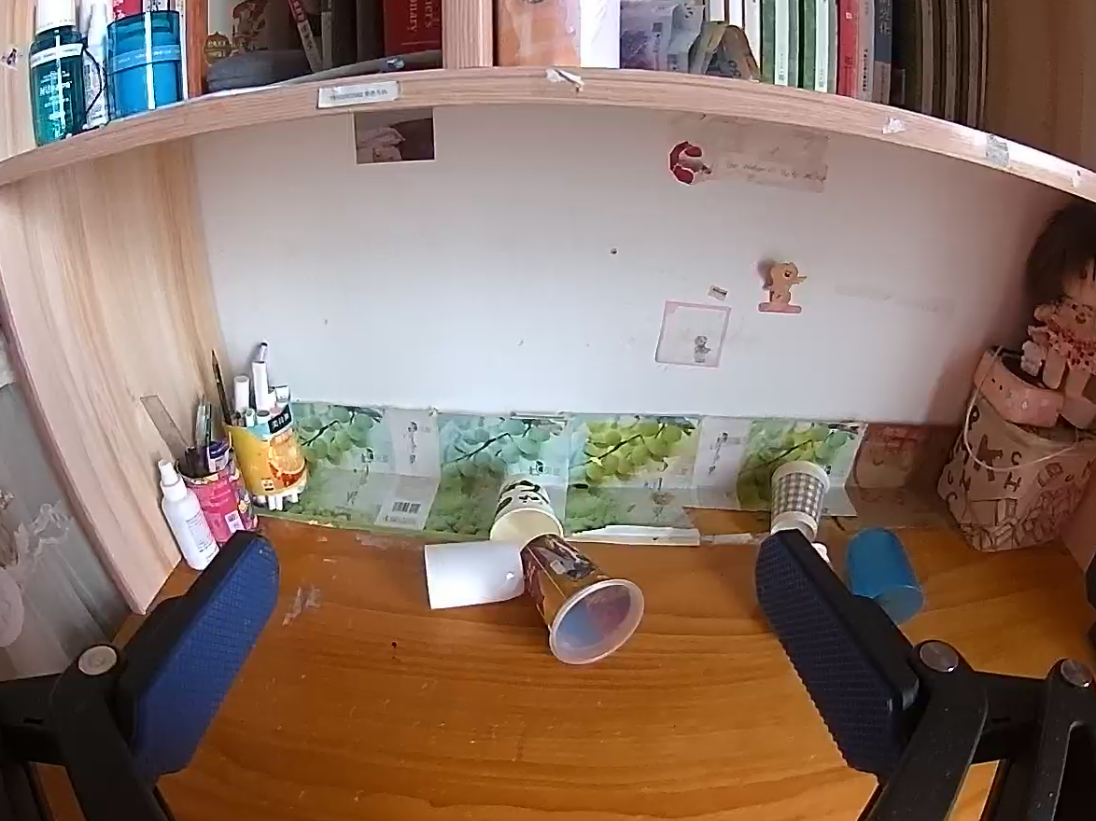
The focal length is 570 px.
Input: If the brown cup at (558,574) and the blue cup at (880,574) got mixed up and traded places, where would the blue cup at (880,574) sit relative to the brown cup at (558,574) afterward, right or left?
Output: left
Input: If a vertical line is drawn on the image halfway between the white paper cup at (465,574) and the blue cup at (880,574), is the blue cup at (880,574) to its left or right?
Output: right
